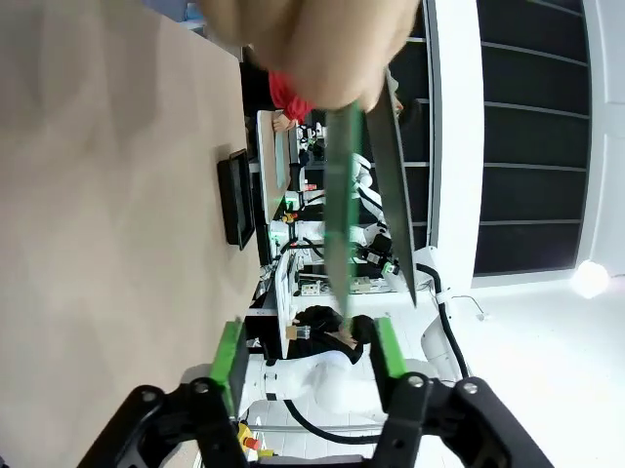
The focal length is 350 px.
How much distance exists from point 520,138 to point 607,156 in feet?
5.223

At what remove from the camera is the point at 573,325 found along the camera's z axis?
12.438 ft

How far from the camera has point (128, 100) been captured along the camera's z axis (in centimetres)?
31.3

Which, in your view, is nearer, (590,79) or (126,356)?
(126,356)

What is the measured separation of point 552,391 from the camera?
284.5cm

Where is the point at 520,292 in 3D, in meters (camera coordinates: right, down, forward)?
(3.262, 0.821, 4.823)

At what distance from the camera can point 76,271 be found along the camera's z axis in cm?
23.8

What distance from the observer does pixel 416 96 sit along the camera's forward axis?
4.309 metres

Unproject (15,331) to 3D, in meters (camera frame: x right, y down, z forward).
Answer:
(-0.189, 0.058, 0.163)

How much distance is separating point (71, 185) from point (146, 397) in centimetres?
21.0

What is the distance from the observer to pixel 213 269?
0.585 m

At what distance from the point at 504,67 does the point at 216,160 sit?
5.016 m

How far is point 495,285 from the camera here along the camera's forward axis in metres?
5.104

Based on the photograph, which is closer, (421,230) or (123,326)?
(123,326)

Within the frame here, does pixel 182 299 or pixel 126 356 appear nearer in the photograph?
pixel 126 356

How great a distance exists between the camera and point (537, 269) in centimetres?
514.5

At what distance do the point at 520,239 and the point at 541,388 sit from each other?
107.02 inches

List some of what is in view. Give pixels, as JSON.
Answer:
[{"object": "PCB", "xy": [342, 195]}]
